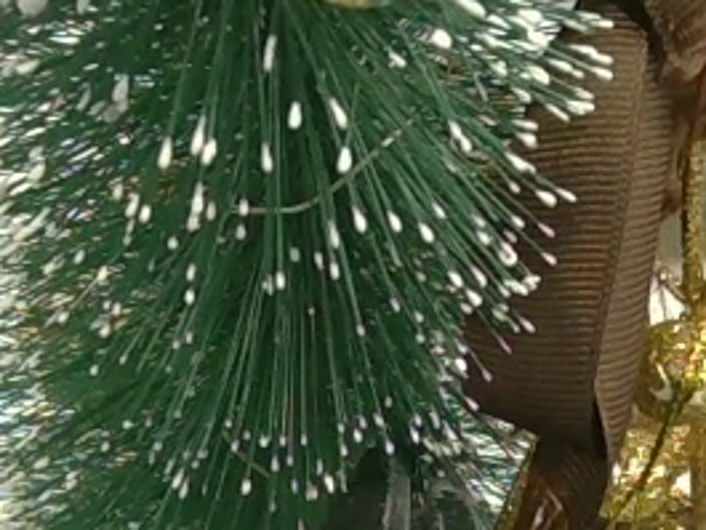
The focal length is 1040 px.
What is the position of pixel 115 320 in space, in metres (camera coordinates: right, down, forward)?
(-0.033, 0.008, 0.146)

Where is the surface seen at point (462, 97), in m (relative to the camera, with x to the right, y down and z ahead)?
(0.012, -0.018, 0.112)

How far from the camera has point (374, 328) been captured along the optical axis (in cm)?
12.7

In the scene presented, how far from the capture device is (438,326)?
0.126 metres

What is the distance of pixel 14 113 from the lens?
0.133m

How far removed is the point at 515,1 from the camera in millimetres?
108

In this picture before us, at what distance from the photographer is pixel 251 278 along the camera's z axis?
0.131 meters

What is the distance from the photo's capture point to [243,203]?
12.5cm

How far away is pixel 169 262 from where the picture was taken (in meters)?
0.137

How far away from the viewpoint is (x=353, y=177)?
0.383ft

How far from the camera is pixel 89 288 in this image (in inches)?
5.71

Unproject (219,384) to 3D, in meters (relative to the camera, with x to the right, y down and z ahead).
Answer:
(-0.018, 0.016, 0.139)
